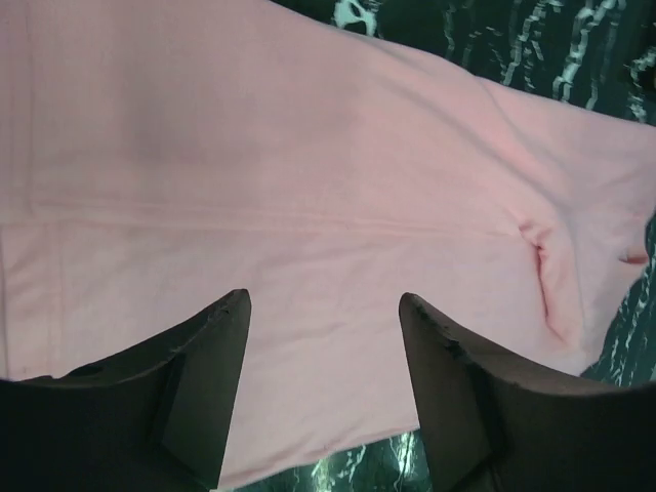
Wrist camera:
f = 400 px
Prompt: Please tell me the depth of pixel (1, 315) as seen from the camera. I need it in centimeters. No need to be exact. Answer in a sentence.
Response: Pixel (1, 315) sits 19 centimetres from the camera.

Prompt: Say which is more distant from the camera: pixel (473, 62) or pixel (233, 60). Answer in a sentence.
Response: Depth comparison of pixel (473, 62) and pixel (233, 60): the farther is pixel (473, 62).

Prompt: Checking: how far is pixel (264, 262) from my camera right now in centimeters? No need to be exact. Answer in a sentence.
Response: Pixel (264, 262) has a depth from the camera of 25 centimetres.

Prompt: pixel (202, 220) vs pixel (4, 167), which is further away
Answer in a sentence.
Response: Depth comparison of pixel (202, 220) and pixel (4, 167): the farther is pixel (202, 220).

